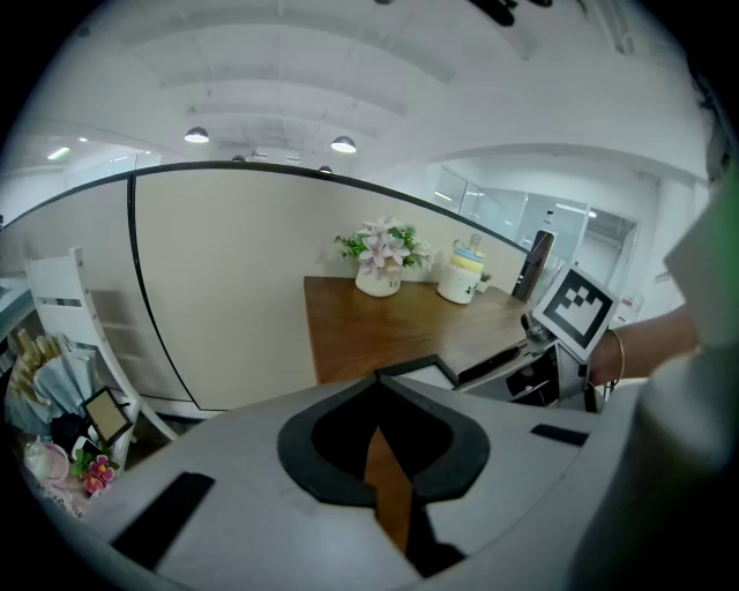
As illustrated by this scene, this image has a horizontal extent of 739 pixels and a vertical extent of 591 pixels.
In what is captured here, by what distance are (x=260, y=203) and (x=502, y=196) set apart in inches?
180.65

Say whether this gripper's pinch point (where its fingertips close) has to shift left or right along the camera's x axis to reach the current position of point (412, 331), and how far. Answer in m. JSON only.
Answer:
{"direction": "right", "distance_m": 0.070}

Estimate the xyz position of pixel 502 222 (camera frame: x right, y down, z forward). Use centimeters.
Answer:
(283.0, -153.5, 312.1)

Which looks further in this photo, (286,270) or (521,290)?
(521,290)

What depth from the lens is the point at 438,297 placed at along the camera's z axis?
0.528 meters

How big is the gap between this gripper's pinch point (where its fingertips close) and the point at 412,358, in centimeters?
16.7

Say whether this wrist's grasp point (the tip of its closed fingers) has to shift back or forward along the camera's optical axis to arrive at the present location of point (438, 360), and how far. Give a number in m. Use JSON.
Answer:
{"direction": "forward", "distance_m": 0.141}

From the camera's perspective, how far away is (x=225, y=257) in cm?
35.5

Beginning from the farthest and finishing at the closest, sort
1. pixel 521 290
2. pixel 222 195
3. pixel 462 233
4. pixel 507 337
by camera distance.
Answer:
pixel 521 290
pixel 462 233
pixel 507 337
pixel 222 195

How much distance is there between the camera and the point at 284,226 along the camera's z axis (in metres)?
0.384

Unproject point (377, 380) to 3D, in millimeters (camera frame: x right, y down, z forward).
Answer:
(3, 55, 101)

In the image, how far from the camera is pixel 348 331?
0.289 m

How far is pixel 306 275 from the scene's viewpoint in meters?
0.458

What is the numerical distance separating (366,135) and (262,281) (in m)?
5.213

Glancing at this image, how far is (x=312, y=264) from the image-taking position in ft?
1.487

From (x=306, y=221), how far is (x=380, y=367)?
0.374 meters

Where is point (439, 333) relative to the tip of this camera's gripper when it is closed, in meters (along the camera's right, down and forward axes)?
(0.130, 0.031, 0.233)

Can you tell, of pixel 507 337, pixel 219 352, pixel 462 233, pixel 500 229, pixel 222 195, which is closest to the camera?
pixel 222 195

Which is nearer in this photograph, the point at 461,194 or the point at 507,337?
the point at 507,337

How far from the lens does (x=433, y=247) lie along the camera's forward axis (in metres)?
0.589

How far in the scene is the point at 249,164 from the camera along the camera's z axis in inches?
11.61

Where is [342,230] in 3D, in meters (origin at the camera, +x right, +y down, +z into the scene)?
(-0.082, -0.166, 0.445)

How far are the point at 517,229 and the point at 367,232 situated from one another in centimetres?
406.8

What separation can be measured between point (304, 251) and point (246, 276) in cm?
16.8

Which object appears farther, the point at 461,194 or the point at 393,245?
the point at 461,194

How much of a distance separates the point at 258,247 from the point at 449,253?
635mm

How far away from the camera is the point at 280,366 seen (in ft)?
1.809
